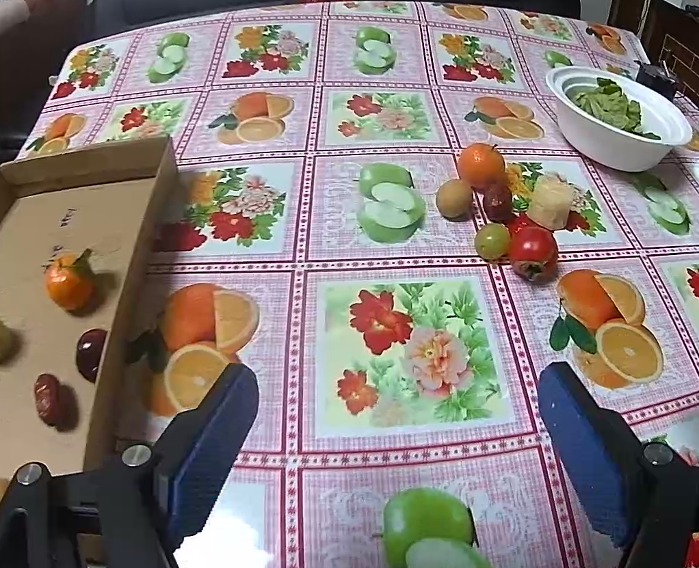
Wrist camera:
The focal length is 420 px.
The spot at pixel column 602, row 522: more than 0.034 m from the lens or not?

yes

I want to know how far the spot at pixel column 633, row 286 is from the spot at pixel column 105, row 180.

approx. 0.429 m

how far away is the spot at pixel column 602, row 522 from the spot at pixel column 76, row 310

approx. 0.290 m

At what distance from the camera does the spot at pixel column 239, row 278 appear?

approx. 0.261 m

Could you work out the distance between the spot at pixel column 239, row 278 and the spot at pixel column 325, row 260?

approx. 0.057 m

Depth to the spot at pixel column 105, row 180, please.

approx. 0.320 m

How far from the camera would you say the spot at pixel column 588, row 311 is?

approx. 0.233 m

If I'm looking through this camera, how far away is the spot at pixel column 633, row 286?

approx. 0.243 m

